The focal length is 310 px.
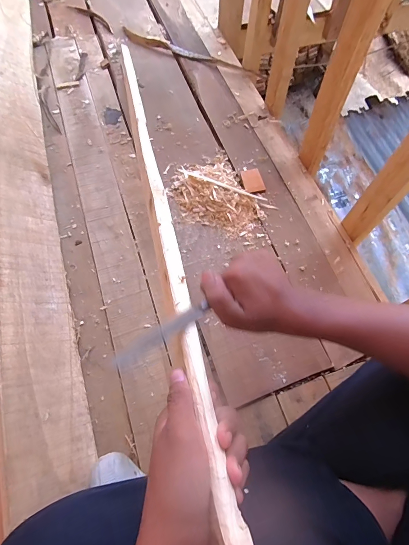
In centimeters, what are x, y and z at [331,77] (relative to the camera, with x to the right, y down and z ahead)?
(23.3, -35.8, 57.4)

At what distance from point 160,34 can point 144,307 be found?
2.859 ft

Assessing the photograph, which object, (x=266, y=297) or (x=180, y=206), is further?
(x=180, y=206)

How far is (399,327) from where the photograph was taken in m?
0.319

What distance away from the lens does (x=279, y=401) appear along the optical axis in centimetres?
52.2

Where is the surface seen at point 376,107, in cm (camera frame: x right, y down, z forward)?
(81.7, -78.6, 148.8)

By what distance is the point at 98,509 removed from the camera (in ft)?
0.950

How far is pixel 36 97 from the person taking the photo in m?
0.784

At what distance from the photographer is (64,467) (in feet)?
1.392

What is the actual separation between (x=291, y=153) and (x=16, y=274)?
0.652 m

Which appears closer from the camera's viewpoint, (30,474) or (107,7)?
(30,474)

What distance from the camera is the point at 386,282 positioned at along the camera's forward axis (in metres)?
1.132

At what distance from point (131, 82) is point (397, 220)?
1071 millimetres

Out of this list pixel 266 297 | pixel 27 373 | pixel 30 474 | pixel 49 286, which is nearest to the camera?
pixel 266 297

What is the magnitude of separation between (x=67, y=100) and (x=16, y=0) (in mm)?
409

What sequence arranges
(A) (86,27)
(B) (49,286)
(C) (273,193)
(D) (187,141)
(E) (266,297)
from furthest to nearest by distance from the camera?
(A) (86,27) > (D) (187,141) > (C) (273,193) > (B) (49,286) > (E) (266,297)

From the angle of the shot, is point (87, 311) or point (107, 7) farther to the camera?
point (107, 7)

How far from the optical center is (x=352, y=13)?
0.489 metres

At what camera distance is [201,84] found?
855 mm

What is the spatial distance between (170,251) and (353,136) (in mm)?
1320

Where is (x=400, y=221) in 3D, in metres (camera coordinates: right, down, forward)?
(0.758, -0.198, 1.212)

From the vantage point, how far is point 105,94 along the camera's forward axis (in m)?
0.830

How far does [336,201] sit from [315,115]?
0.629 metres
